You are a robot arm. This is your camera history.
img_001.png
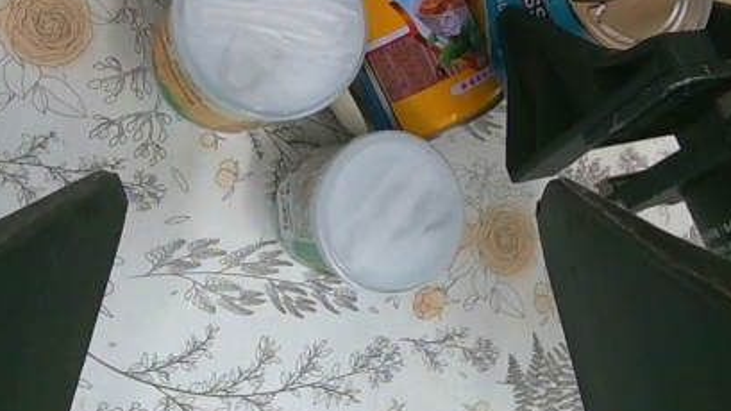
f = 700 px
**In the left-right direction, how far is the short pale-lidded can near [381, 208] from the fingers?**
right: 2.1 centimeters

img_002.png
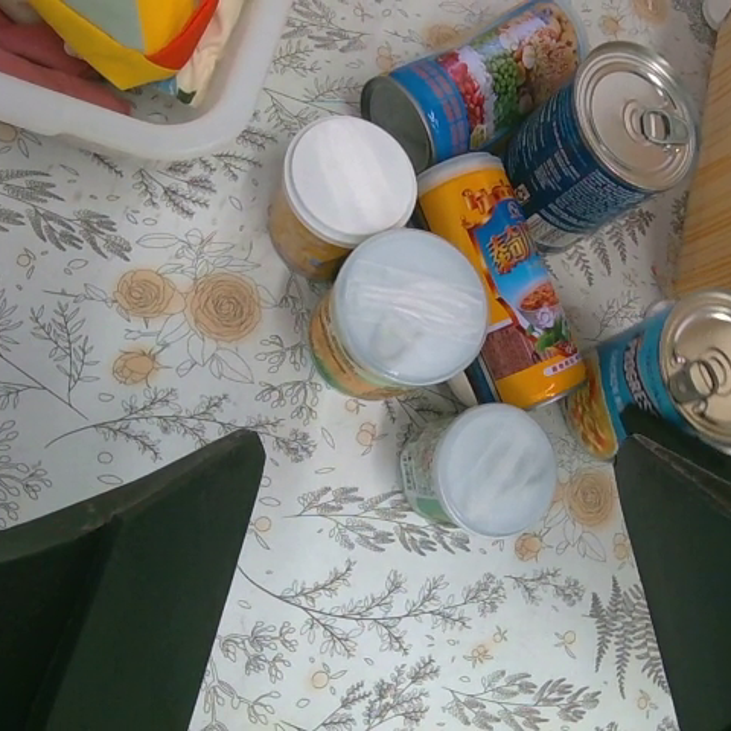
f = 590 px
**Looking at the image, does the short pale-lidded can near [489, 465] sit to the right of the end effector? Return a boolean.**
true

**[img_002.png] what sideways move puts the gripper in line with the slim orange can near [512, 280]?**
right: 4.0 centimeters

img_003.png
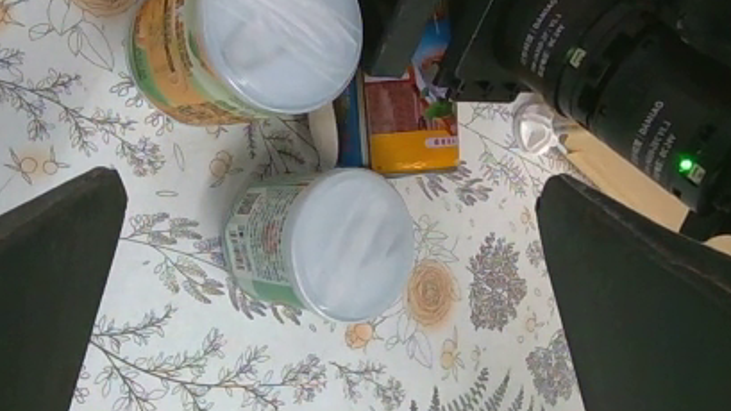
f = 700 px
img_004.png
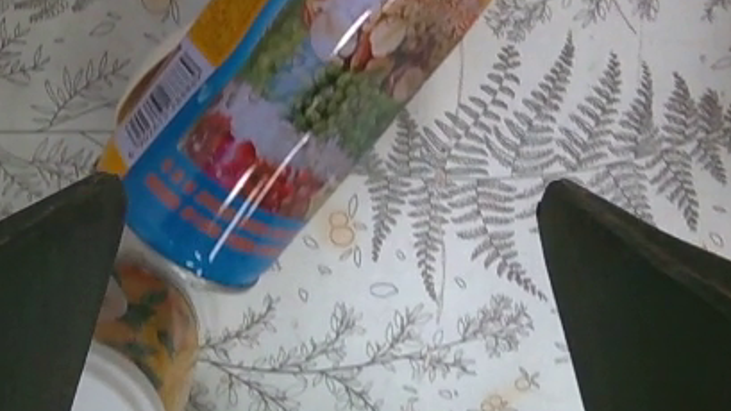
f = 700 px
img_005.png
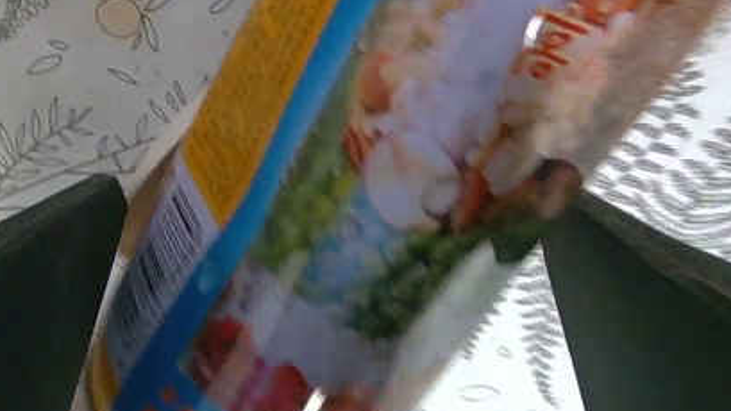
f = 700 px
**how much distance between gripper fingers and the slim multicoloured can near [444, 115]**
~6.5 centimeters

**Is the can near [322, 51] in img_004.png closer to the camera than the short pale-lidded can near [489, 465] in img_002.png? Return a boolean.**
true

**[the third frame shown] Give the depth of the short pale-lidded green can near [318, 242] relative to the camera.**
~29.6 centimeters

